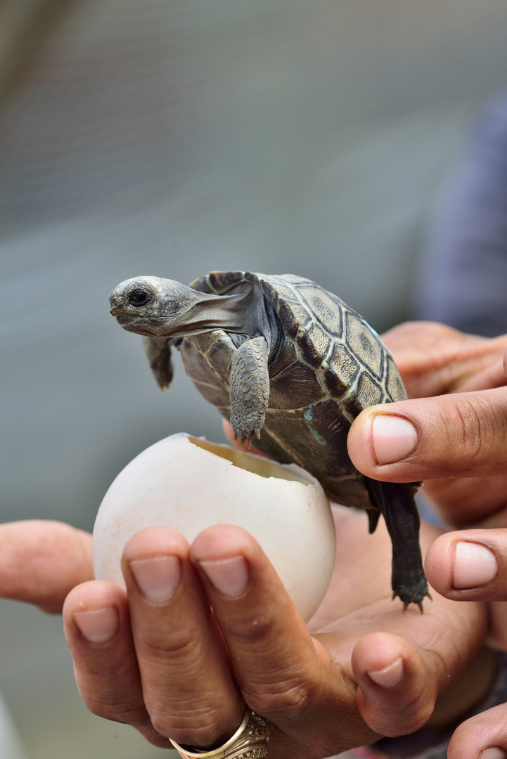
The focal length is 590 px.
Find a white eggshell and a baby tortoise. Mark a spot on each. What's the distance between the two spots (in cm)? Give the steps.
White eggshell: pixel (221, 499), depth ≈ 13.0 cm
Baby tortoise: pixel (283, 381), depth ≈ 14.1 cm
Difference across the image ≈ 2.9 cm
Depth difference = 14.1 - 13.0 = 1.1 cm
Total distance = √(difference across the image² + depth difference²) = √(2.9² + 1.1²) = 3.1 cm
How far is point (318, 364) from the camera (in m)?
0.13
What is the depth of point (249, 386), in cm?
12.7
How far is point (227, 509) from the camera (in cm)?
12.9
